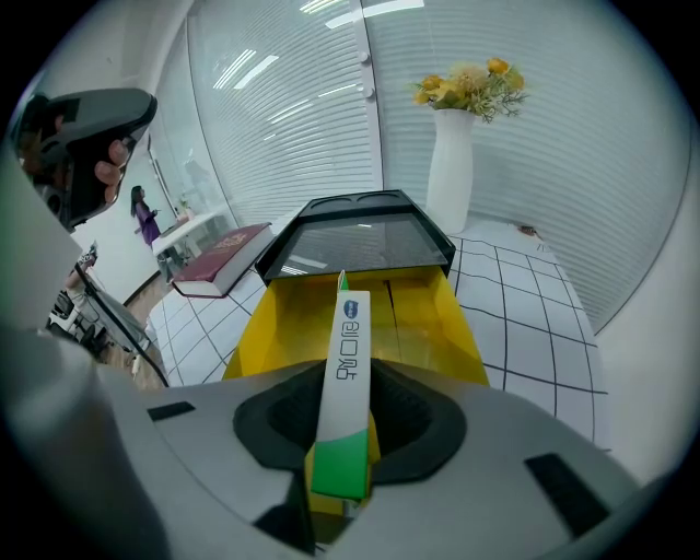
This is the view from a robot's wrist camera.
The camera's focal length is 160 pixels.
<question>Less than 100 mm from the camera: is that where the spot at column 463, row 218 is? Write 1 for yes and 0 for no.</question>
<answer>0</answer>
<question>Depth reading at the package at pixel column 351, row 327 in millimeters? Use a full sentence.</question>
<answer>From the look of it, the package at pixel column 351, row 327 is 102 mm from the camera.</answer>
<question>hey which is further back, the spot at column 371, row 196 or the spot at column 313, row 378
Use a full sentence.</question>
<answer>Comparing the spot at column 371, row 196 with the spot at column 313, row 378, the object at greater depth is the spot at column 371, row 196.</answer>
